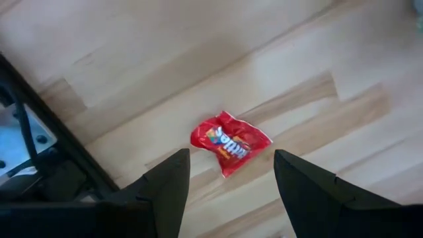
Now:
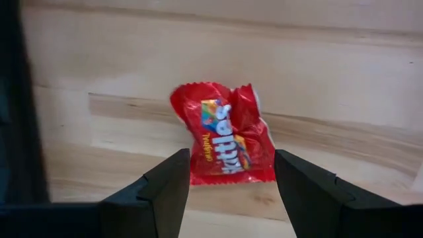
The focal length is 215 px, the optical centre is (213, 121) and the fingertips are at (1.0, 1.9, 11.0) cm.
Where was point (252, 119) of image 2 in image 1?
[235, 125]
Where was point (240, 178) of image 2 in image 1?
[251, 155]
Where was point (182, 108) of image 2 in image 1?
[199, 142]
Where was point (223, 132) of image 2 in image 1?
[225, 141]
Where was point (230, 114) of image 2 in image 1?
[223, 129]
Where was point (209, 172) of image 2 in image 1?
[233, 163]
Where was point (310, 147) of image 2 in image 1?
[279, 113]
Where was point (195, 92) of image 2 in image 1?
[200, 131]
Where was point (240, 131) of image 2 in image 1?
[233, 134]
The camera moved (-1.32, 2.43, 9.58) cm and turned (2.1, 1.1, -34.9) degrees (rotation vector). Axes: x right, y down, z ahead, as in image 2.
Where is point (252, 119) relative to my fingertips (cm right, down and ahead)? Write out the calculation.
Same point in image 1: (235, 125)
Lens distortion: small
Corrected for the turn = (235, 125) rotated by (-2.1, -1.1, 34.9) degrees = (223, 143)
Parallax in x = 223 - 252 = -29 px
Pixels from centre = 223 - 213 = 10 px
Depth = (focal length · move right - pixels from centre · move ahead) / parallax = (215 · (-1.32) - 10 · 9.58) / (-29) = (-283.8 - 95.8) / (-29) = -379.6 / (-29) = 13.1 cm
Right of the camera = (x - centre x) · depth / focal length = (252 - 213) · 13.1 / 215 = 2.4 cm
Down from the camera = (y - centre y) · depth / focal length = (119 - 121) · 13.1 / 215 = -0.1 cm
From the fingertips = (right, down, depth) - fingertips = (2.4, -0.1, 13.1) - (1.0, 1.9, 11.0) = (1.4, -2.0, 2.1) cm
Would closing now pinch that exact spot? no
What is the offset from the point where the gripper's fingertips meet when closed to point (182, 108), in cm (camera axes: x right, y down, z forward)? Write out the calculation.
Same point in image 1: (199, 142)
Lens distortion: small
Corrected for the turn = (199, 142) rotated by (-2.1, -1.1, 34.9) degrees = (183, 136)
Parallax in y = 136 - 108 = 28 px
Pixels from centre = 136 - 121 = 15 px
Depth = (focal length · move down - pixels from centre · move ahead) / parallax = (215 · 2.43 - 15 · 9.58) / 28 = (522.45 - 143.7) / 28 = 378.75 / 28 = 13.5 cm
Right of the camera = (x - centre x) · depth / focal length = (182 - 213) · 13.5 / 215 = -1.9 cm
Down from the camera = (y - centre y) · depth / focal length = (108 - 121) · 13.5 / 215 = -0.8 cm
From the fingertips = (right, down, depth) - fingertips = (-1.9, -0.8, 13.5) - (1.0, 1.9, 11.0) = (-2.9, -2.7, 2.5) cm
Would closing now pinch that exact spot? no
